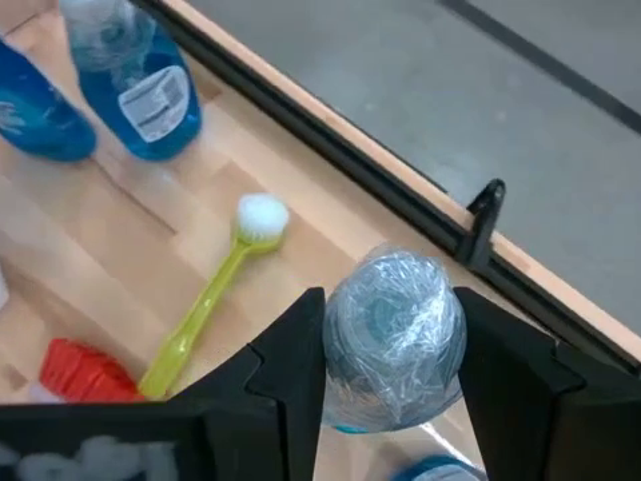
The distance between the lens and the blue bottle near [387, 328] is 9 centimeters.
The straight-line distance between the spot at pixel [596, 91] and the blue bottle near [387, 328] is 166 centimeters.
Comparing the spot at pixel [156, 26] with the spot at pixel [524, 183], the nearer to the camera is the spot at pixel [156, 26].
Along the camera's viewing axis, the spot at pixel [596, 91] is 138 centimeters out.
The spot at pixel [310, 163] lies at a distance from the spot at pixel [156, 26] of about 15 centimeters.
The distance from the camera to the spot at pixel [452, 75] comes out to 140 centimeters.
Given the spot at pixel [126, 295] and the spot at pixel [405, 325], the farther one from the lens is the spot at pixel [126, 295].
